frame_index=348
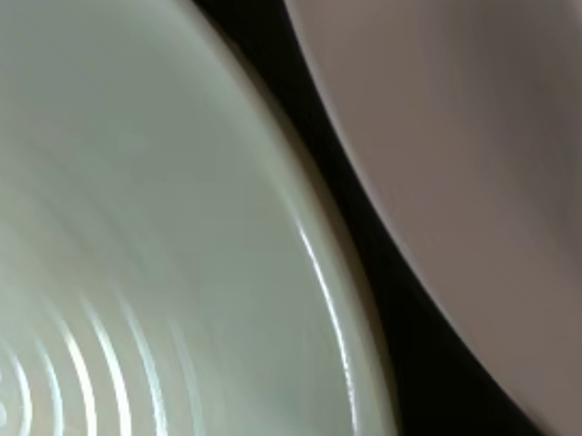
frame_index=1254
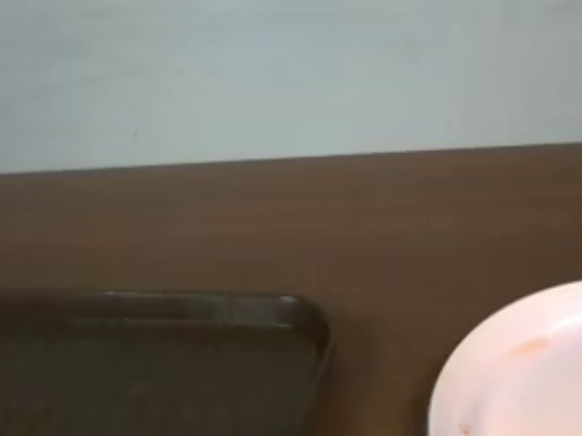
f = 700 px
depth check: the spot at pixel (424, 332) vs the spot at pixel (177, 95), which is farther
spot at pixel (177, 95)
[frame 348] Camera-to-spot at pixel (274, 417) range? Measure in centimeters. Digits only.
11.0
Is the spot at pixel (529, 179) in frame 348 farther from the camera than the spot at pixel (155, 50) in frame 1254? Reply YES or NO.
NO
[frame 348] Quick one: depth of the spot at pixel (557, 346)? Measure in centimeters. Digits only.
8.5
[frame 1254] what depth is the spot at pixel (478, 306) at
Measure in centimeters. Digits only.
40.3
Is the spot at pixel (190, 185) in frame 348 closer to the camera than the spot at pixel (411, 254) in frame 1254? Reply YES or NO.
YES
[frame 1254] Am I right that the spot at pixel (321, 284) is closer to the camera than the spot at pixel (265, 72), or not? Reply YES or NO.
YES
